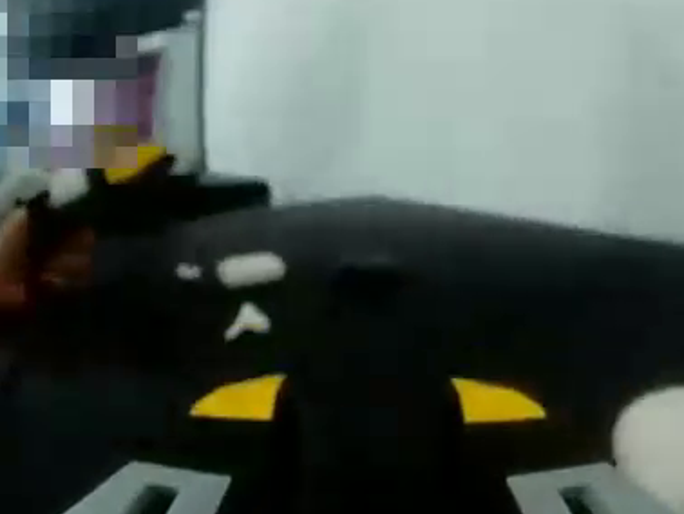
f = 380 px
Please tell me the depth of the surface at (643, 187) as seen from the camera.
Approximately 36cm.

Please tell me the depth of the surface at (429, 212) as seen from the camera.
Approximately 64cm.

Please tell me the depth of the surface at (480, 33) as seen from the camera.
Approximately 52cm.

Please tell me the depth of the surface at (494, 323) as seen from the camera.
Approximately 24cm.

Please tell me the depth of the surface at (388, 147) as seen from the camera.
Approximately 81cm.

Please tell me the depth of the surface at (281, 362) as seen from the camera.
Approximately 21cm.

